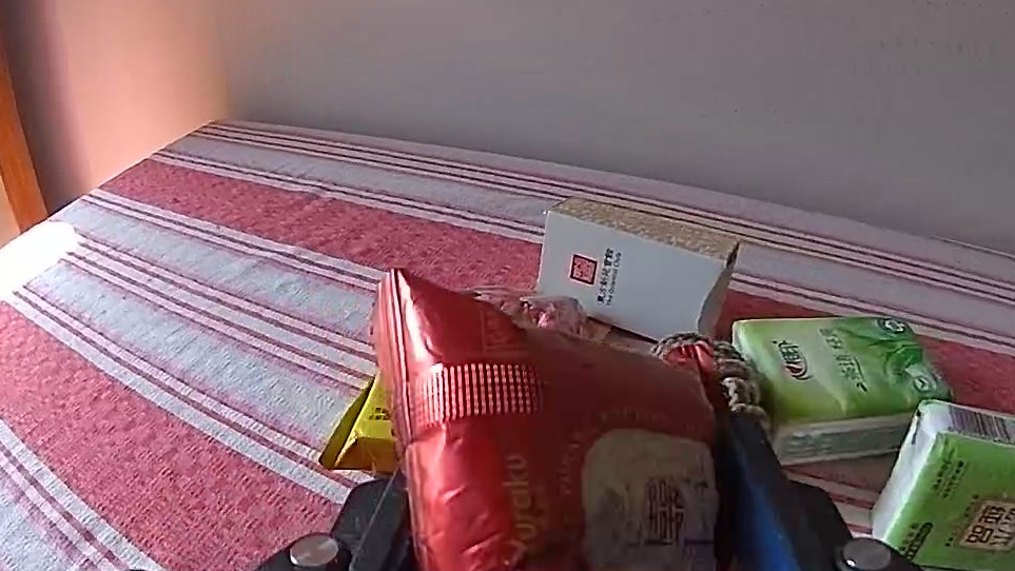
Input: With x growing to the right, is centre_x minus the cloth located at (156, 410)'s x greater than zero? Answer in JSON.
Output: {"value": "yes"}
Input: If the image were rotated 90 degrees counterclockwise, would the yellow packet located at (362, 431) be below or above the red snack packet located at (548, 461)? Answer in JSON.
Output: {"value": "below"}
